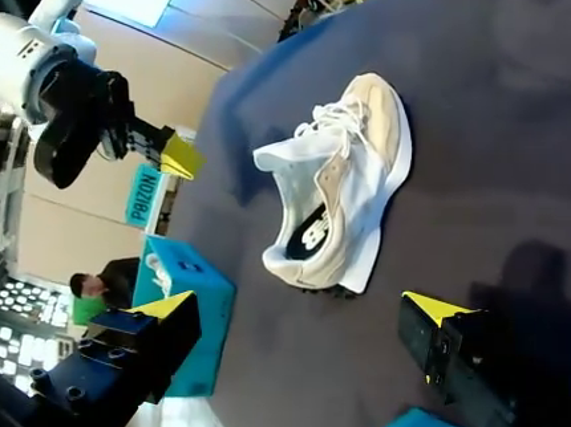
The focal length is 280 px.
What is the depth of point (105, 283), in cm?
165.7
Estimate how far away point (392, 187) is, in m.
0.314
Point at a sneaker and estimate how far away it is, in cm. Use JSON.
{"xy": [336, 186], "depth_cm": 27.4}
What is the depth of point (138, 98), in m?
1.877
